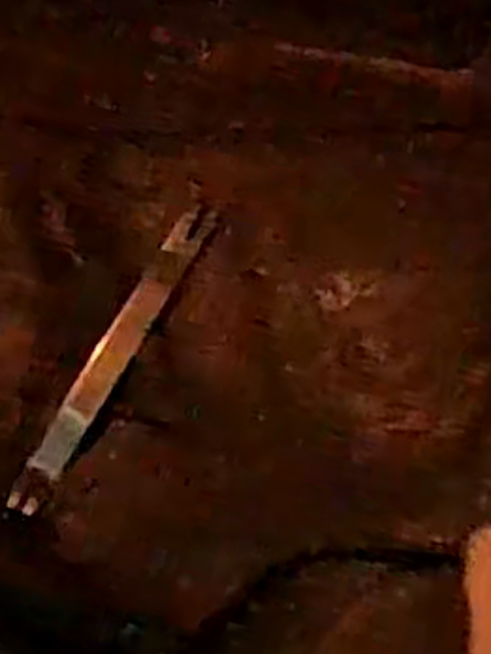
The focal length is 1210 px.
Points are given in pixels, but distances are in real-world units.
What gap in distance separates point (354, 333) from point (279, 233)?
82mm

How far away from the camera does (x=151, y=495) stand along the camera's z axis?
783 millimetres

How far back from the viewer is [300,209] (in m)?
0.81

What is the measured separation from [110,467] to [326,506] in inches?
5.48

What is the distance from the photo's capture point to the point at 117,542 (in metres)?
0.78

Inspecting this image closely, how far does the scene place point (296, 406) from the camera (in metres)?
0.80

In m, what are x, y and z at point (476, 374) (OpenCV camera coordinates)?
(0.148, 0.030, 0.789)

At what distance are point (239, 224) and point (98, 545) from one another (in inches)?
8.78

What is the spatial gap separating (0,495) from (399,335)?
0.27 m

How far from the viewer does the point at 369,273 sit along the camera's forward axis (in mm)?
805

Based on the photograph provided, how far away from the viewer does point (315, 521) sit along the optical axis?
31.08 inches

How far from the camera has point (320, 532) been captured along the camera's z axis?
0.79 metres

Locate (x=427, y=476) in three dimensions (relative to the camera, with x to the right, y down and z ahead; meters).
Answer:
(0.115, 0.093, 0.785)

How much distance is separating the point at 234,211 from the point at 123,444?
168 mm

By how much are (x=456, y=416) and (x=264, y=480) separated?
0.423ft

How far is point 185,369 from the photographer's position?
795mm

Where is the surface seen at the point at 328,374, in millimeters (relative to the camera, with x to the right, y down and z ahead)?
(54, 30, 801)

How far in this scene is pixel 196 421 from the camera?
79.5 cm
